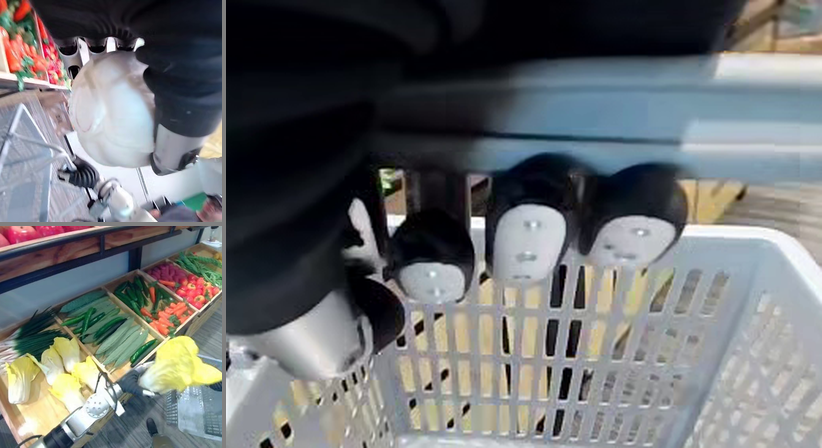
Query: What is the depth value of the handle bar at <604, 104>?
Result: 75 millimeters
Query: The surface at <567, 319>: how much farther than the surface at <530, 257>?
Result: 215 millimeters
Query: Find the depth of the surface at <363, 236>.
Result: 86 millimeters
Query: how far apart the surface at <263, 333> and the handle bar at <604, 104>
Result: 62 millimeters
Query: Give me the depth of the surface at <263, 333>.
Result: 69 millimeters
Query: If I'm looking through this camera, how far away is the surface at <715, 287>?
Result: 298 millimeters
